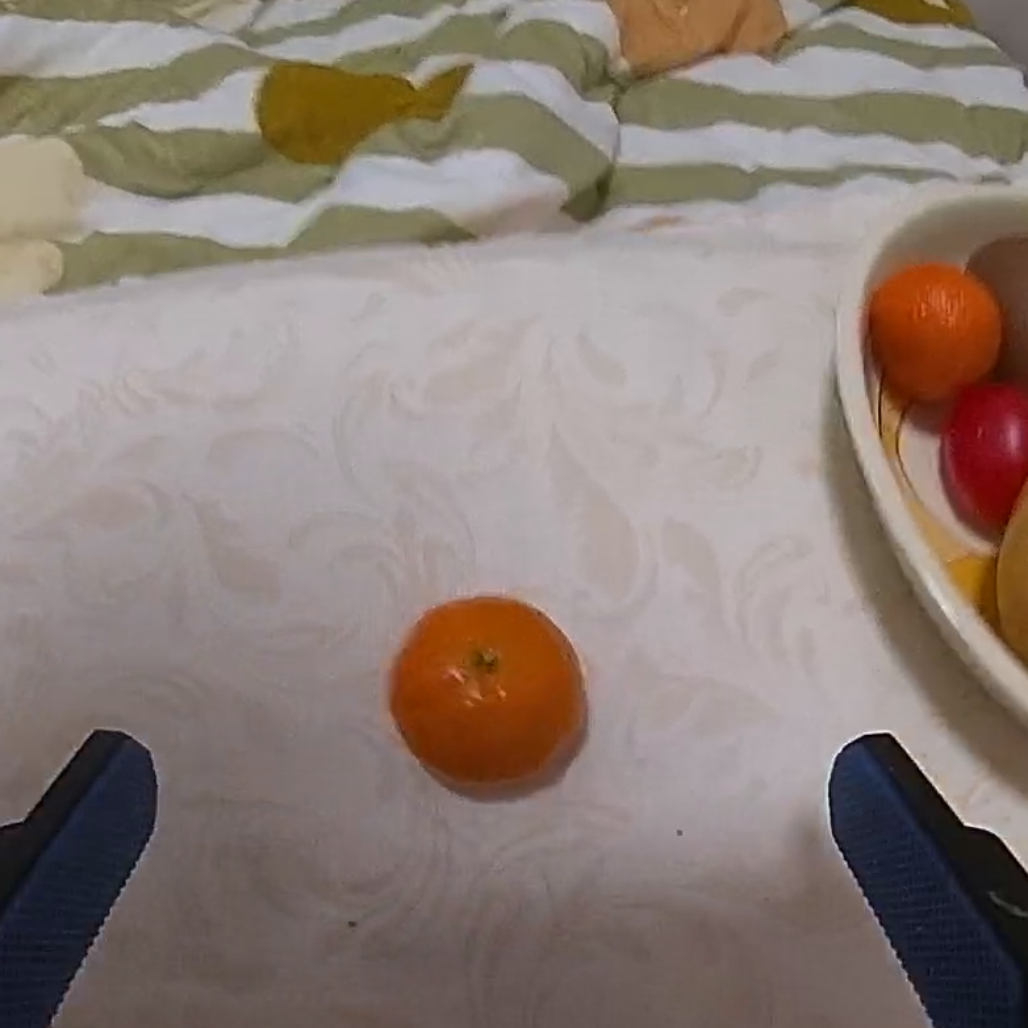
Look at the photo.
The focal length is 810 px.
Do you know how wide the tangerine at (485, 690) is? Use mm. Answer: Roughly 37 millimetres.
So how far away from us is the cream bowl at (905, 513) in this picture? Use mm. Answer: It's roughly 151 millimetres from the lens.
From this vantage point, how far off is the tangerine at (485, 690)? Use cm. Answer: The camera is 14.2 centimetres from the tangerine at (485, 690).
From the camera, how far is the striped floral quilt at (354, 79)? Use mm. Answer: The depth is 567 millimetres.
